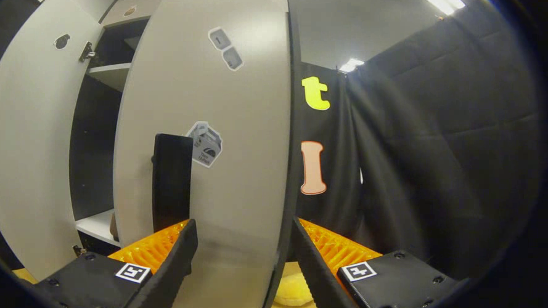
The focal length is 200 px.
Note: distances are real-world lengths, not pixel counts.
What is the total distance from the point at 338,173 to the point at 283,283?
0.73 m

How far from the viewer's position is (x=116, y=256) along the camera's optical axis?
70 mm

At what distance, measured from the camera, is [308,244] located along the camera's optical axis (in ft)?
0.38

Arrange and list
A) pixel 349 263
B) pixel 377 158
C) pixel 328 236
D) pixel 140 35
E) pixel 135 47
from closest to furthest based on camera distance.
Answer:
pixel 349 263 → pixel 328 236 → pixel 140 35 → pixel 135 47 → pixel 377 158

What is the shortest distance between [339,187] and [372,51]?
1.09 metres

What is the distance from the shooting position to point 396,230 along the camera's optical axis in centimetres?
74.4

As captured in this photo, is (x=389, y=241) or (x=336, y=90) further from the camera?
(x=336, y=90)

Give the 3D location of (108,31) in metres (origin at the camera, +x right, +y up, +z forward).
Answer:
(-0.429, 0.371, 0.285)

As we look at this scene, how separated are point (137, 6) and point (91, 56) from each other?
19.7cm

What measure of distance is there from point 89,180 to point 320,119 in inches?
46.30

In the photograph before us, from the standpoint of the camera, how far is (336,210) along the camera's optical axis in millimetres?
1064

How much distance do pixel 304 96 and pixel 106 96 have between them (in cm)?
107.1

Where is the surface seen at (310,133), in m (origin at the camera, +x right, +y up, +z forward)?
(0.213, 0.132, 1.132)

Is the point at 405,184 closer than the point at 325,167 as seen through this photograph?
Yes

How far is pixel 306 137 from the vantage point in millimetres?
1120

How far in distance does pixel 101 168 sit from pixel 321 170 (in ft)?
3.35

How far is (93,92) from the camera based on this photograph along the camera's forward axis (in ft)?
1.07

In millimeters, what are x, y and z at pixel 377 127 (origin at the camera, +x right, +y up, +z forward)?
(585, 151, 993)

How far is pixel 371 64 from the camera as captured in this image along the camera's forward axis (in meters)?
1.04

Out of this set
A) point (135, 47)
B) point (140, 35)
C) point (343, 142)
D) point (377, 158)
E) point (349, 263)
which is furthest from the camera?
point (343, 142)

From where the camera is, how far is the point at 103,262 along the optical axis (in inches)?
2.15

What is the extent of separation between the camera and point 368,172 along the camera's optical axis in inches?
40.38
